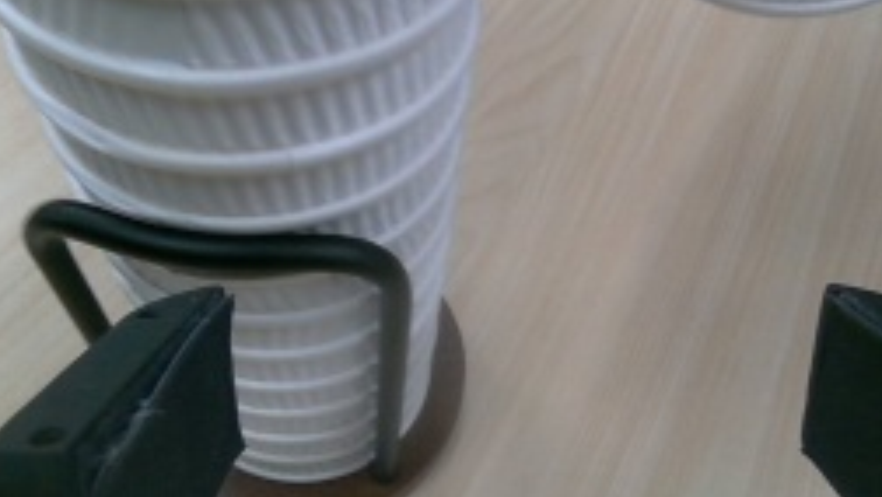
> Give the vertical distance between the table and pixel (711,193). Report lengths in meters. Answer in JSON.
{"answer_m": 0.000}
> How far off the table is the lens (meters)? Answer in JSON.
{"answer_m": 0.228}
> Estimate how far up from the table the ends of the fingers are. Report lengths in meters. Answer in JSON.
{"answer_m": 0.135}
